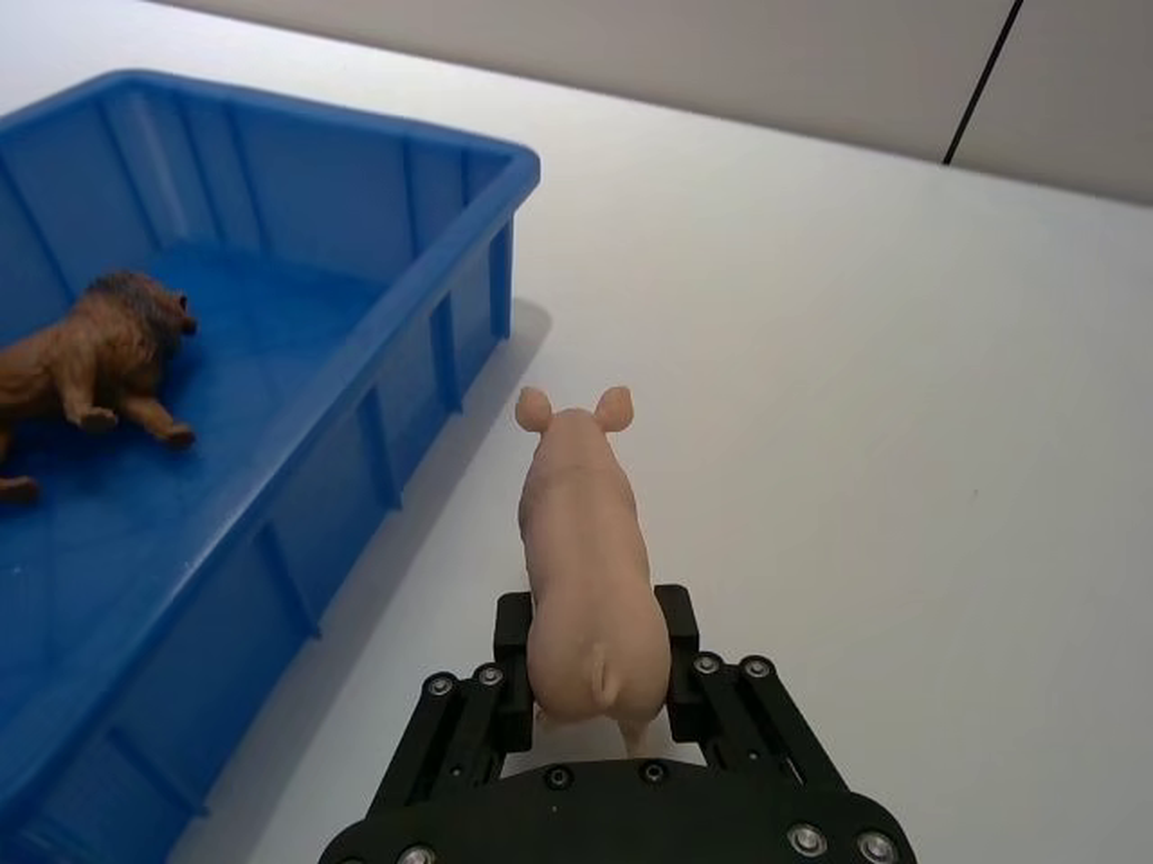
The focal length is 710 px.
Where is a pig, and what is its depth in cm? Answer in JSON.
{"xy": [599, 638], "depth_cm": 14.6}
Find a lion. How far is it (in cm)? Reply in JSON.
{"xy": [90, 369], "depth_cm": 21.9}
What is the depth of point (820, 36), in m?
0.425
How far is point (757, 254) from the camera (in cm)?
35.7
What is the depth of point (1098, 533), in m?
0.246
